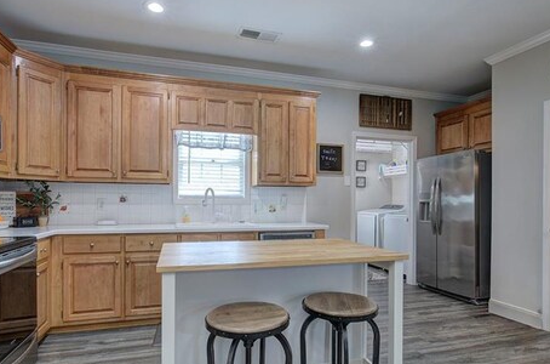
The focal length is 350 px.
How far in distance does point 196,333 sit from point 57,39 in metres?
3.14

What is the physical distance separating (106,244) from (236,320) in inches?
79.6

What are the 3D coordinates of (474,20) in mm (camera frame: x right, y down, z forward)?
(1697, -1370, 3083)

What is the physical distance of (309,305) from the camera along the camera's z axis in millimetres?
1826

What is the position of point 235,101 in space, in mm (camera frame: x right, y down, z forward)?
(-423, -853, 3800)

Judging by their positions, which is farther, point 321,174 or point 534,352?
point 321,174

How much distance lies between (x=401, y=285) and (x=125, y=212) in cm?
293

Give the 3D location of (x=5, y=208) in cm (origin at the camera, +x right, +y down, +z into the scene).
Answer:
(-243, 24, 313)

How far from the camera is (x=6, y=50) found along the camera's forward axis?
2886 millimetres

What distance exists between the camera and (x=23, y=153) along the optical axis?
2.99 metres

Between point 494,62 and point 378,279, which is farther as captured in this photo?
point 378,279

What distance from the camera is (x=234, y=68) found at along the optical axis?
4136mm

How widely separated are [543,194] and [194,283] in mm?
3257

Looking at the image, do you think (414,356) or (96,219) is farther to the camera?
(96,219)

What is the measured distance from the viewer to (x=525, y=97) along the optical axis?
11.5ft

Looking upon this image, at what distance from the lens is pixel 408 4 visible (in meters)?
2.84

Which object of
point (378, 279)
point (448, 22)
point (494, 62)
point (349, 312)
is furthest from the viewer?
point (378, 279)

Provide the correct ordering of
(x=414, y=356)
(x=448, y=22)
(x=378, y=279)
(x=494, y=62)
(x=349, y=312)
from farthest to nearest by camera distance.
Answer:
(x=378, y=279)
(x=494, y=62)
(x=448, y=22)
(x=414, y=356)
(x=349, y=312)

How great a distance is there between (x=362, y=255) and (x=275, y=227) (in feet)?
5.82

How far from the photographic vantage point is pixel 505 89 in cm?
373

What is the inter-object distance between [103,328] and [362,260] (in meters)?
2.58

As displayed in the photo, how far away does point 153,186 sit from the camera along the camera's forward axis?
12.5 feet

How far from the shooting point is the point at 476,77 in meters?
4.44
